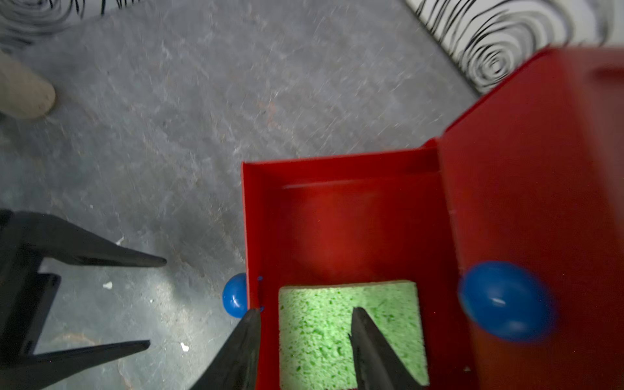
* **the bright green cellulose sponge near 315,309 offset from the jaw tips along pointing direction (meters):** 0.06
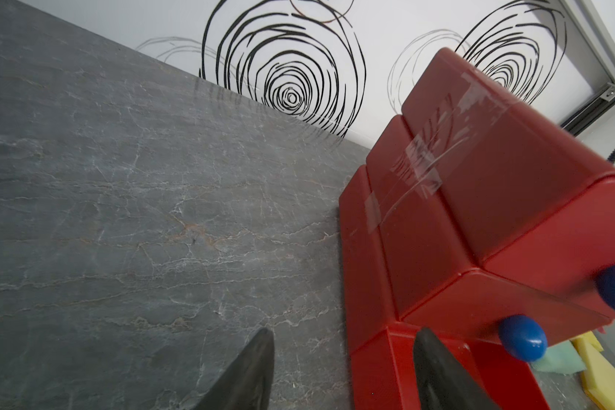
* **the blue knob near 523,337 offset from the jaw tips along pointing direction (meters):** 0.06
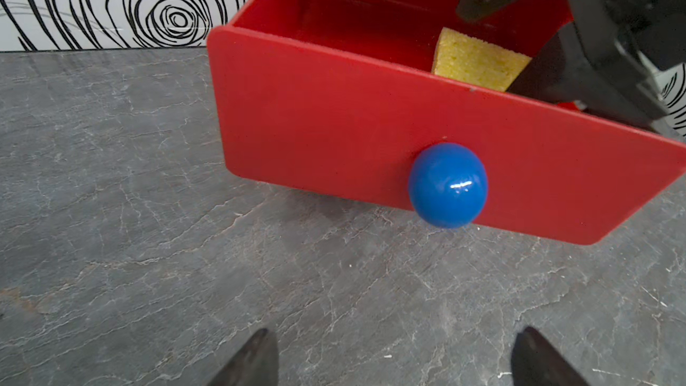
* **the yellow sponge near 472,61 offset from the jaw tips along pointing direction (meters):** 0.17
